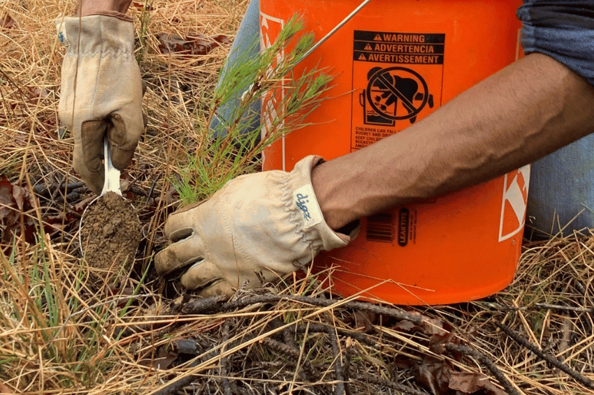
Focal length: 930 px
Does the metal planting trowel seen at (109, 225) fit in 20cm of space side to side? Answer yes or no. yes
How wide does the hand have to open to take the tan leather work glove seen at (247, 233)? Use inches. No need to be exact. I'd put it at 4in.
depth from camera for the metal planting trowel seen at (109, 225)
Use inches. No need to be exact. 39in from the camera.
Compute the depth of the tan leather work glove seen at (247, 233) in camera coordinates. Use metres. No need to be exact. Somewhere near 0.95m.
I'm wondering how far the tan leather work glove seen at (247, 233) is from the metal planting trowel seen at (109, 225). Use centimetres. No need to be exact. Approximately 15cm.
